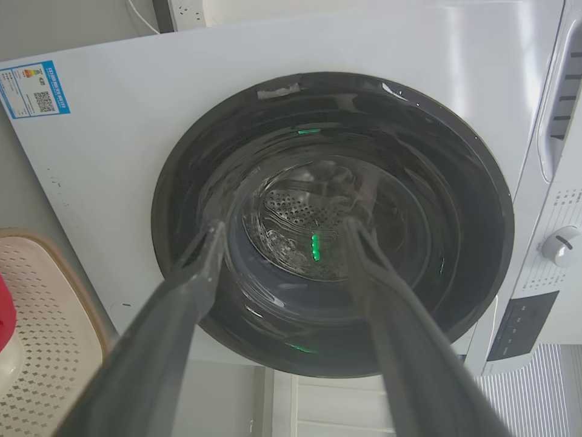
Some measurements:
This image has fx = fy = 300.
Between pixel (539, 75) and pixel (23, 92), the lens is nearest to pixel (539, 75).
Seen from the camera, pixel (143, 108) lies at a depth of 392 millimetres.
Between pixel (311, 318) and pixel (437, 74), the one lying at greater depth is pixel (311, 318).
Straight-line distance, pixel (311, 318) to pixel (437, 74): 416 millimetres.
